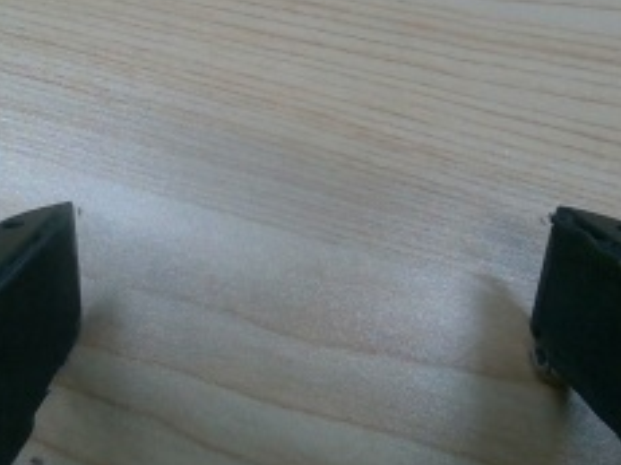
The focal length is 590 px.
1. I want to know how far pixel (461, 47) is from the camera. (Unit: cm) Roughly is fine. Number only.
14
2. Can you tell how far pixel (616, 256) is from the camera? (Unit: cm) Roughly is fine. Number only.
8
3. hey which is further back, pixel (474, 65) or pixel (490, 463)
pixel (474, 65)
4. is pixel (420, 141) more distant from the lens than pixel (560, 229)
yes
5. How far are pixel (474, 65) and pixel (426, 323) from each other? (Unit: cm) Roughly is fine. Number only.
6
6. How far back from the lens is pixel (426, 323)? (Unit: cm) Roughly is fine. Number only.
11
7. Next, the distance between pixel (420, 141) and pixel (461, 47). (Unit: cm) Roughly is fine. Number only.
3
